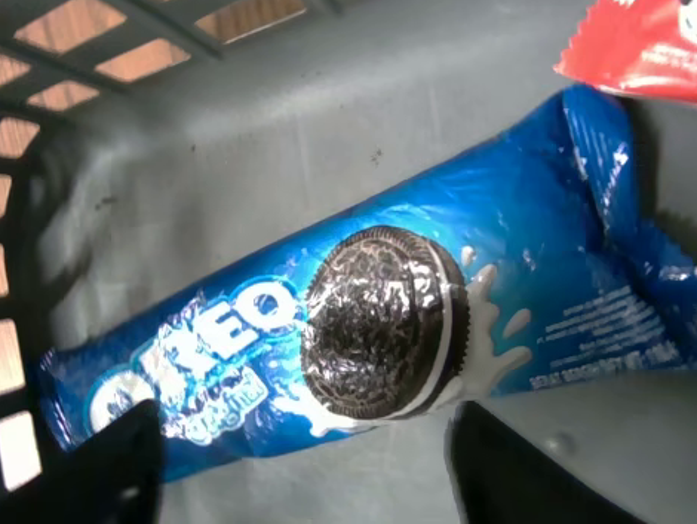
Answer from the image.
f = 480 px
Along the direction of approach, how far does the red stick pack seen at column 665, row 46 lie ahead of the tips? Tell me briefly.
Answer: 0.033m along the approach axis.
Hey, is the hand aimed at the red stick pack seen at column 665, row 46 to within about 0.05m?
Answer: nope
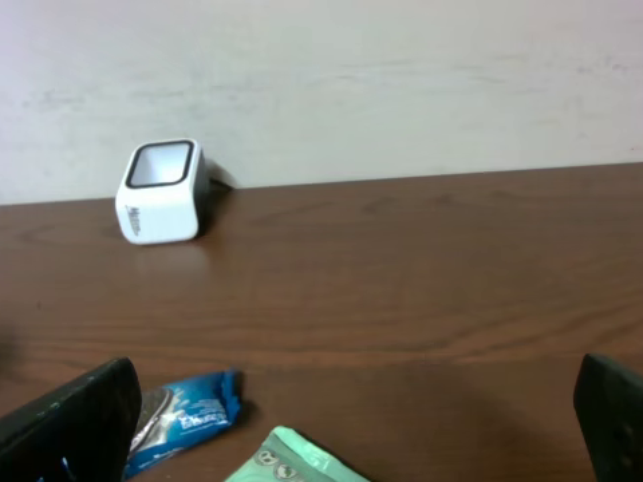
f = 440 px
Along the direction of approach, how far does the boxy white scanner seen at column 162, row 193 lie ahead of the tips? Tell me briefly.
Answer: 0.386m along the approach axis.
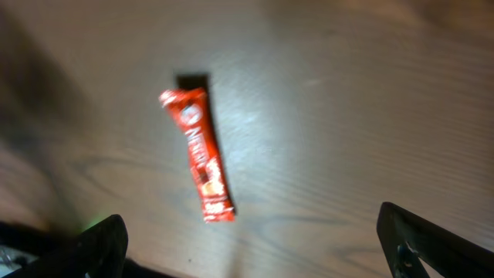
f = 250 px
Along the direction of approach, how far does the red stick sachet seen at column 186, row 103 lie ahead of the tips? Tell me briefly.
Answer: 0.121m along the approach axis.
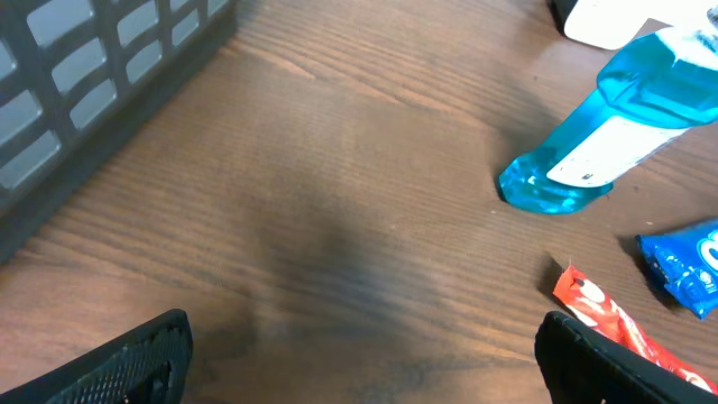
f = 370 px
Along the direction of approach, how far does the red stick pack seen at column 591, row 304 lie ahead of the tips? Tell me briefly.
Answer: 0.095m along the approach axis.
